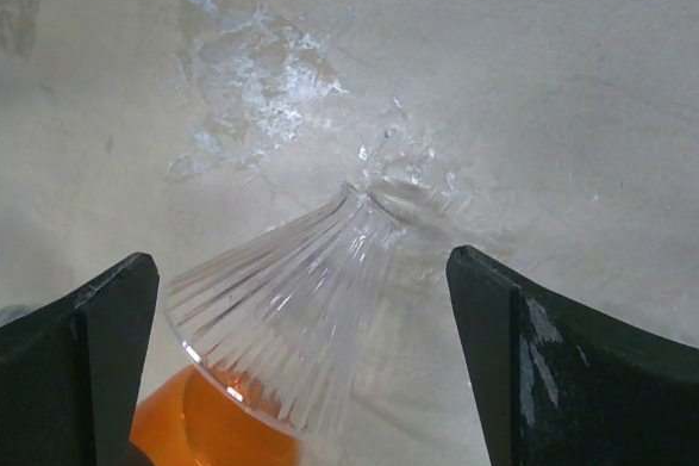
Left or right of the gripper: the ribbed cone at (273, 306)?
left

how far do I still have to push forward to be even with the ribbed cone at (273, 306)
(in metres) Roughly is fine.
0.07

